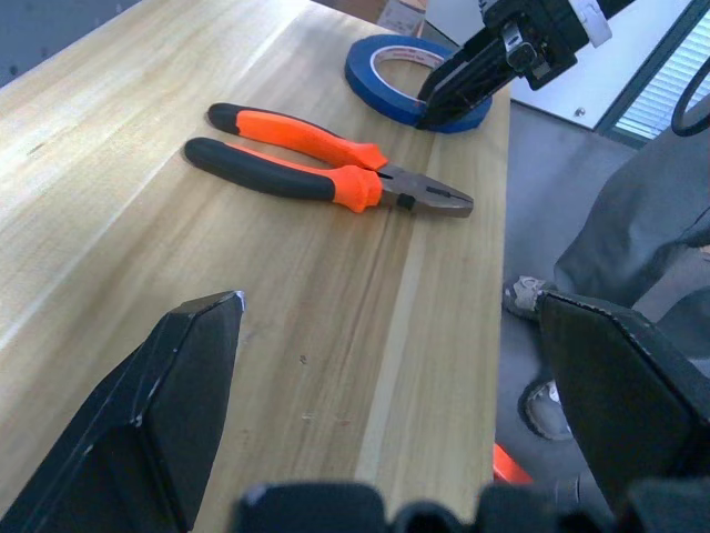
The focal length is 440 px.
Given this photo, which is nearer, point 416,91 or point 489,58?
point 489,58

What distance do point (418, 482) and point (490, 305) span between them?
9.6cm

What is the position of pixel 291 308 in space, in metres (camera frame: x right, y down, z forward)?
(-0.028, 0.017, 0.194)

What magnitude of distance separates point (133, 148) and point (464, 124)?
21.3 cm

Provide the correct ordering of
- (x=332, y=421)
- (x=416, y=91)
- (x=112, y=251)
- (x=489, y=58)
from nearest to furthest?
(x=332, y=421), (x=112, y=251), (x=489, y=58), (x=416, y=91)

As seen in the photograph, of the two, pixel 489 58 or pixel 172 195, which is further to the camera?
pixel 489 58

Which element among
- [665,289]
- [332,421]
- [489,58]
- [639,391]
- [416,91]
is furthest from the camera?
[665,289]

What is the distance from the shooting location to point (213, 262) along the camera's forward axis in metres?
0.199

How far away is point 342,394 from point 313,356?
0.020 m

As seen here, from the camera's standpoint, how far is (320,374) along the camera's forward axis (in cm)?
17.9

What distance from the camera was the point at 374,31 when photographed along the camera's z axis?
1.249 feet

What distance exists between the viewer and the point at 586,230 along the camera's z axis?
2.707ft

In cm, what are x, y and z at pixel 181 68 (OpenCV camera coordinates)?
(-11.2, -13.2, 28.2)

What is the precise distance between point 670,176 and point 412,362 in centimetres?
67.2

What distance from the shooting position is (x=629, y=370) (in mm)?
71

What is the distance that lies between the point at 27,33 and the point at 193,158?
0.120 m

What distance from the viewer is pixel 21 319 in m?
0.164

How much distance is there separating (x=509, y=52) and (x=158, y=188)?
0.669 ft

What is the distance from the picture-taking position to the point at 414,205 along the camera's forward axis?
23.6cm

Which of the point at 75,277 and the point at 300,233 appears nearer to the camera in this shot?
the point at 75,277

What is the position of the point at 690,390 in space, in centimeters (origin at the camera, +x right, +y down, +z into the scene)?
(4.9, 1.7, 6.3)

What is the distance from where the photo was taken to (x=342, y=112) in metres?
0.294

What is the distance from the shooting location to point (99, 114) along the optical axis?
23.8 centimetres
